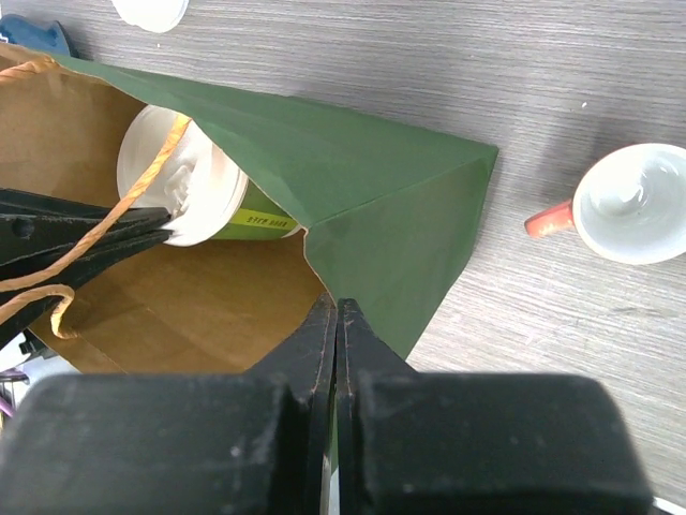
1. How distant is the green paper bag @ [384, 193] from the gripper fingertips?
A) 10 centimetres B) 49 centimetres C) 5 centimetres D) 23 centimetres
C
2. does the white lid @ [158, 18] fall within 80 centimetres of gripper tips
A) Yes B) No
A
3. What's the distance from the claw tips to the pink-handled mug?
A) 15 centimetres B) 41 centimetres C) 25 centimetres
C
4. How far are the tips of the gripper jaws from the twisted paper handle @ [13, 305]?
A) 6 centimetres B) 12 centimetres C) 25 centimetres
B
